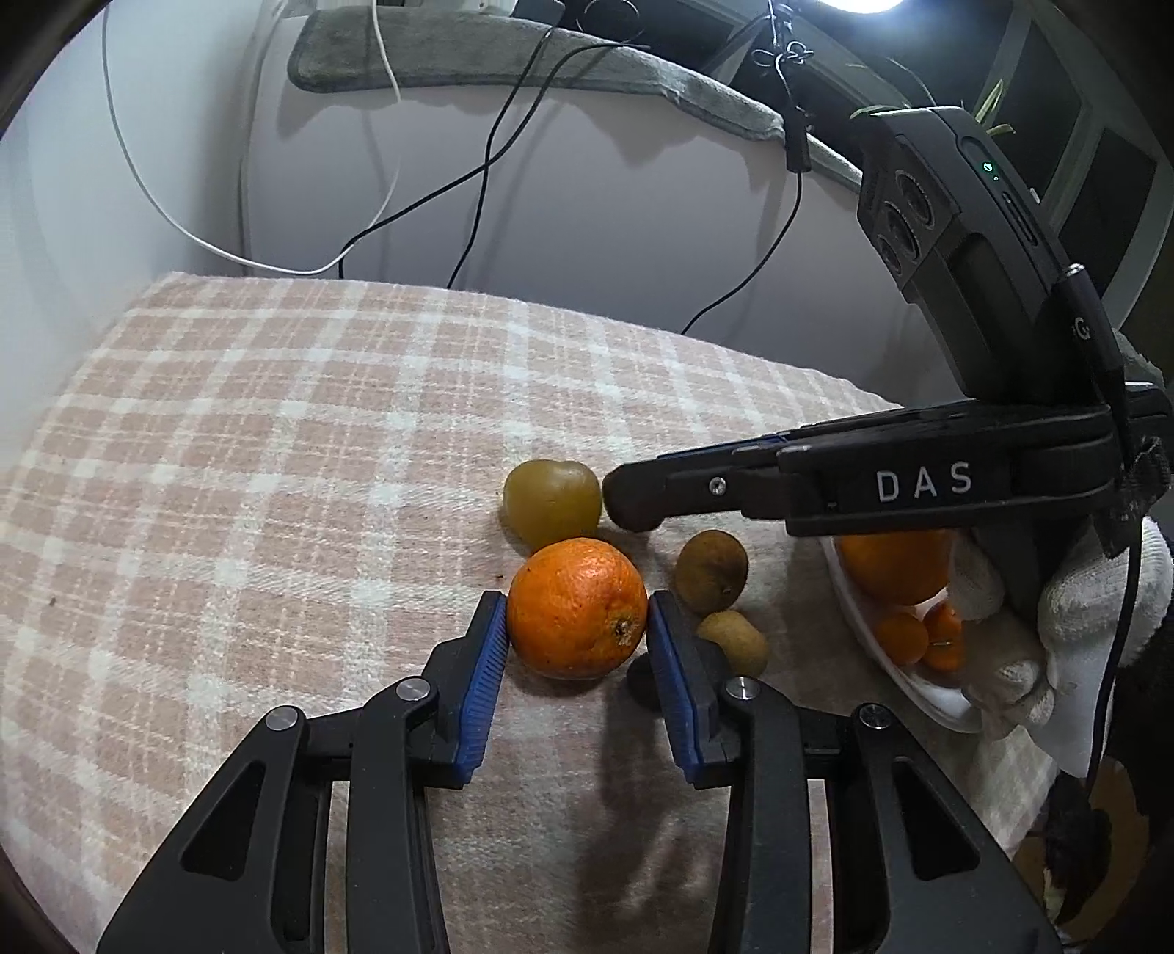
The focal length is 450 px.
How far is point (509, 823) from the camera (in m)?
0.094
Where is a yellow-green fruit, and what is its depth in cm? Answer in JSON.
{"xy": [552, 498], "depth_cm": 14.1}
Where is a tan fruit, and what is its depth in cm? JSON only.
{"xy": [711, 571], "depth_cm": 14.7}
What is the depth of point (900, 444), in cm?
6.4
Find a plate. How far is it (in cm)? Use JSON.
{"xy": [939, 687], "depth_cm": 14.8}
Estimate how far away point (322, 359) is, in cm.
17.9
